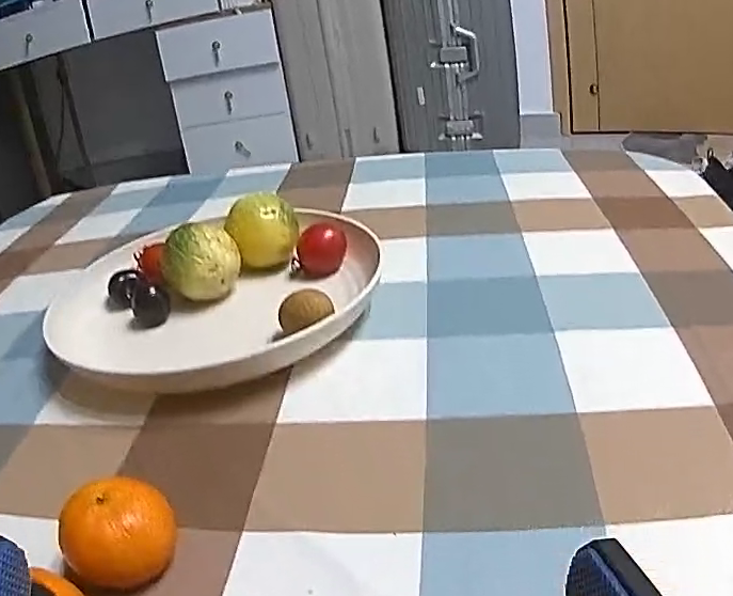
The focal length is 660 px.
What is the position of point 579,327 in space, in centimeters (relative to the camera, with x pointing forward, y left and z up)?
(32.4, -11.0, -1.3)

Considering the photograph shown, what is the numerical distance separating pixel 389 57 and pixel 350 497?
170.2cm

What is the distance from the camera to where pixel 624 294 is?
1.149ft

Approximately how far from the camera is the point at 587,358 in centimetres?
29.9

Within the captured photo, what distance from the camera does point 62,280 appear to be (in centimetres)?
46.3

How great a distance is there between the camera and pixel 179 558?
215mm

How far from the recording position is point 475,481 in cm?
23.8

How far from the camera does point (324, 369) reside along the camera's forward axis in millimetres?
314

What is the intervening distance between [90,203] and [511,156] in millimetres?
424

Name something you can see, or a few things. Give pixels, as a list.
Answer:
- cream plate (205, 364)

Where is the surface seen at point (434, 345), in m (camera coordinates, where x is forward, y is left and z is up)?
(0.324, -0.034, -0.023)

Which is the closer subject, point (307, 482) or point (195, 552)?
point (195, 552)

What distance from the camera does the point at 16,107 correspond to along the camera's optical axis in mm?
2031

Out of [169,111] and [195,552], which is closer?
[195,552]

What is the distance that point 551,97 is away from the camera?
225.4 centimetres

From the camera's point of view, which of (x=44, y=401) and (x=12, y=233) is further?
(x=12, y=233)

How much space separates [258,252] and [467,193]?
0.638ft

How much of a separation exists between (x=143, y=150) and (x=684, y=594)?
8.065 feet
